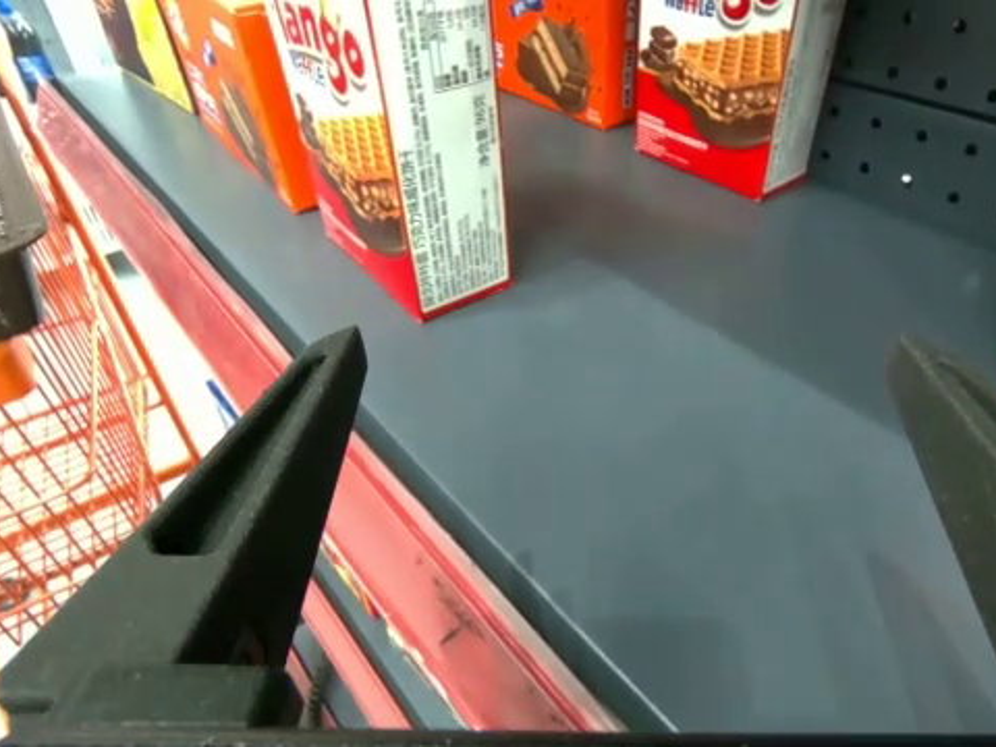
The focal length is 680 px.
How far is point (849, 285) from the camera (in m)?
0.316
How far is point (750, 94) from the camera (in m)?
0.355
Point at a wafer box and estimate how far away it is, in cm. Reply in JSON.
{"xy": [735, 54], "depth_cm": 35.1}
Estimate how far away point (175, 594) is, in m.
0.071
